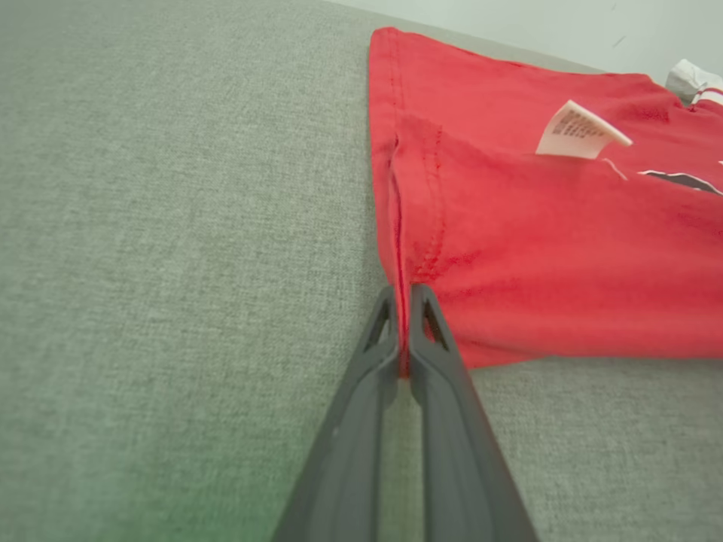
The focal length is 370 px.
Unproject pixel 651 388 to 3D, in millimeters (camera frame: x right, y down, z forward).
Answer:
(94, 39, 109)

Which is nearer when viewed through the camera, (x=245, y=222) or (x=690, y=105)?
(x=245, y=222)

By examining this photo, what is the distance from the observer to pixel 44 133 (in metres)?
0.14

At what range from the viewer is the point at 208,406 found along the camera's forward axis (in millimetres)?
98

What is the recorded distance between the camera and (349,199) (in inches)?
5.44

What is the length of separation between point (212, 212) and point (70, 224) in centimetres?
4.3

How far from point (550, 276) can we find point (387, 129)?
0.09m

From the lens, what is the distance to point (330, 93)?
18.0cm

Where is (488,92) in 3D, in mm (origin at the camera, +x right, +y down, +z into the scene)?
(72, -103, 201)

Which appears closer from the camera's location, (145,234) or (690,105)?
(145,234)

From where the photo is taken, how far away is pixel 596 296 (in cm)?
12.3

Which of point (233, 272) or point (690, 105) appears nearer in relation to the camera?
point (233, 272)

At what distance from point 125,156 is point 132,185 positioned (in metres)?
0.02

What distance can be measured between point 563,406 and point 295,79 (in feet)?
0.60

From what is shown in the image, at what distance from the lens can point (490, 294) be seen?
0.12 meters

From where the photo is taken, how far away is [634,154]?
184mm

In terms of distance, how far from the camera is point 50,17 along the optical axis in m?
0.21

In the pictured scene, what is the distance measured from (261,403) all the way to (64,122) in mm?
140

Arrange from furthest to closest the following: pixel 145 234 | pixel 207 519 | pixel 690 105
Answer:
pixel 690 105 > pixel 145 234 > pixel 207 519

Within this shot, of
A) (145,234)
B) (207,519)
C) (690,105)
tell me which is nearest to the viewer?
(207,519)

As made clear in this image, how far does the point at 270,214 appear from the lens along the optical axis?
0.13 meters

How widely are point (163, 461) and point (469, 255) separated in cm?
10.4

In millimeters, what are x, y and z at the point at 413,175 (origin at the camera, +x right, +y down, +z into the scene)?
(20, -37, 142)
